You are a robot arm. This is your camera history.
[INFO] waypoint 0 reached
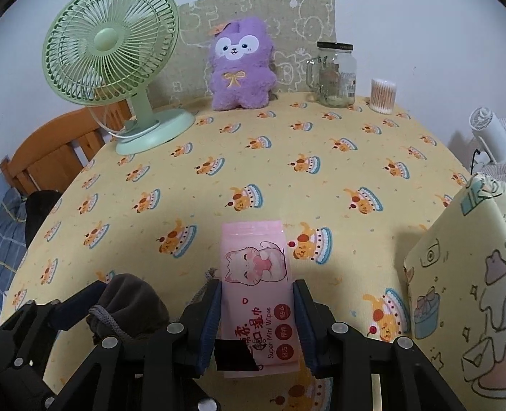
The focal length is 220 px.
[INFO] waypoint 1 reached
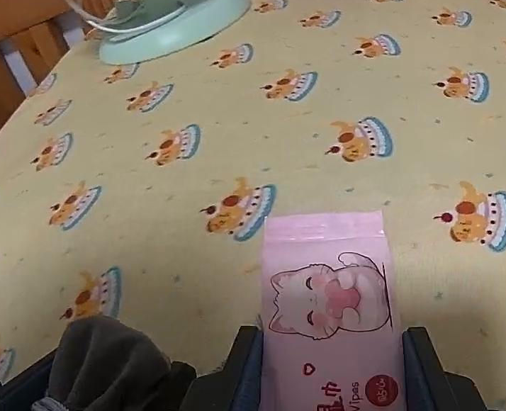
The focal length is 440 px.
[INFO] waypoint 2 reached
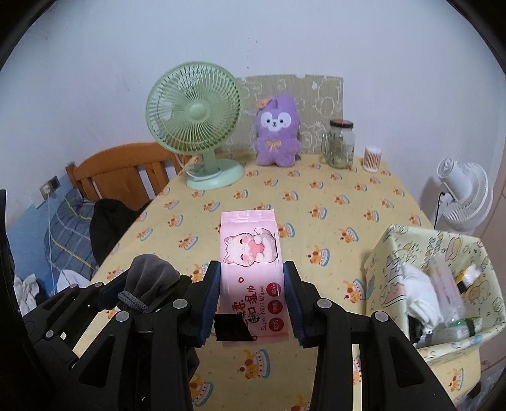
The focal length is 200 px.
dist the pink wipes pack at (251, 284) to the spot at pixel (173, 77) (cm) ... 40
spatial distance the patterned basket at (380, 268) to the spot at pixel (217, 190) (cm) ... 41
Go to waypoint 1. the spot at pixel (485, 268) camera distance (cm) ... 16
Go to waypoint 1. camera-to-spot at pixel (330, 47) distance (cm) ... 32
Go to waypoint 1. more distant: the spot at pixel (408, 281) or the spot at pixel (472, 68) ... spot at pixel (472, 68)
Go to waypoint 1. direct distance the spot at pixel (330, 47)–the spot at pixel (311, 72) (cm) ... 4
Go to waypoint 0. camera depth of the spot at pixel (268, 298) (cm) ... 11
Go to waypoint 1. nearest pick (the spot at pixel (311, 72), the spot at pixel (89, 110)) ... spot at pixel (311, 72)
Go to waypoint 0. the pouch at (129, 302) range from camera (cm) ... 11
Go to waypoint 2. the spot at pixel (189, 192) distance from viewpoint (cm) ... 50
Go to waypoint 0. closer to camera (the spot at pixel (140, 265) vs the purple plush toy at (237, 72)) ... spot at pixel (140, 265)
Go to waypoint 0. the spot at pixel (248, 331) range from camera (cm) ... 10
